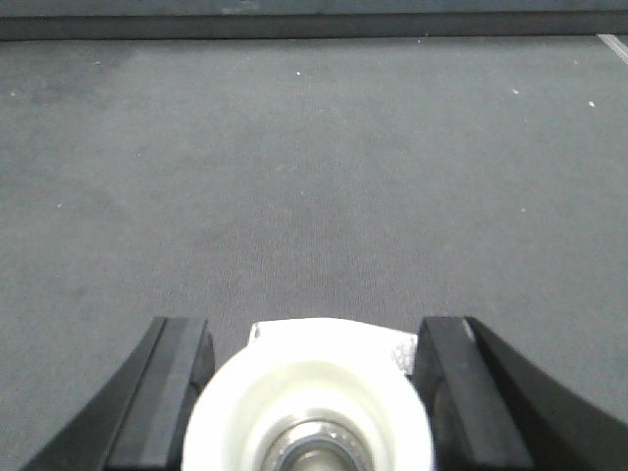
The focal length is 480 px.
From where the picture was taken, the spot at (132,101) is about 67.8 cm away.
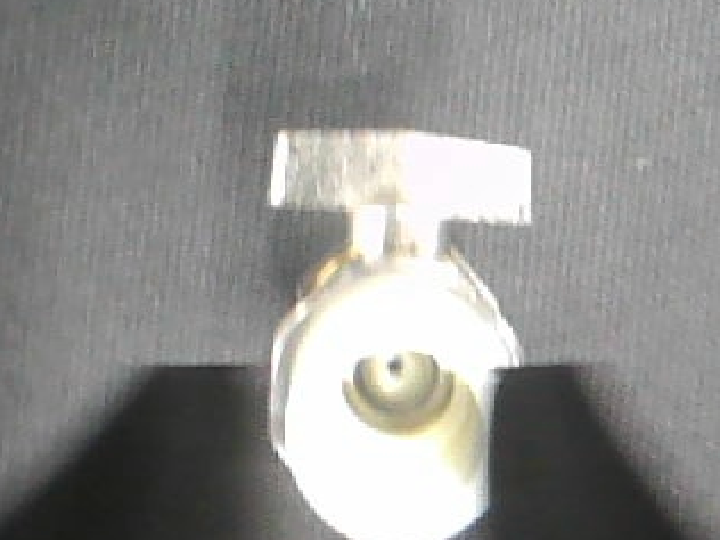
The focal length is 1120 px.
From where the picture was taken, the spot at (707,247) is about 23.4 cm away.
